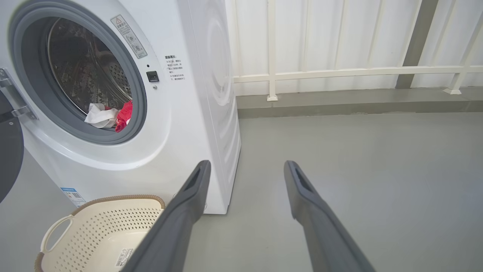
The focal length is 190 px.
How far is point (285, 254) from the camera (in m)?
0.455
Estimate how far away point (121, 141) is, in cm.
47.0
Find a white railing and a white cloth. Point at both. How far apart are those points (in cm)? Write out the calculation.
White railing: at (274, 78), depth ≈ 104.5 cm
White cloth: at (101, 118), depth ≈ 50.9 cm
Offset across the image ≈ 64.0 cm
Depth offset = 104.5 − 50.9 = 53.6 cm
Total distance = √(offset across the image² + depth offset²) = √(64.0² + 53.6²) = 83.5 cm
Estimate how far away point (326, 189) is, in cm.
61.1
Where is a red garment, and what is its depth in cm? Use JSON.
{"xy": [125, 113], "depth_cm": 49.3}
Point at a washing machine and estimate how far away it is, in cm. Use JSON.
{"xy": [168, 64], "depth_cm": 33.3}
